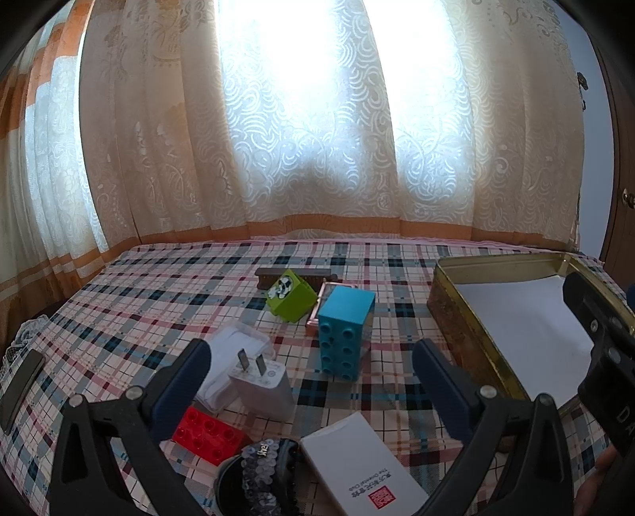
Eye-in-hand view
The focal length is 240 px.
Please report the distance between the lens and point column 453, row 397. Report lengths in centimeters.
6.4 centimeters
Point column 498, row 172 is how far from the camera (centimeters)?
30.4 centimeters
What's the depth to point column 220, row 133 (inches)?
13.2 inches
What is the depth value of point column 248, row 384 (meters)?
0.135 meters
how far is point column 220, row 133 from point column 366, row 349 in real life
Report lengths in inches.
15.1 inches
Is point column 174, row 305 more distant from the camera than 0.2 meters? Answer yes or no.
Yes
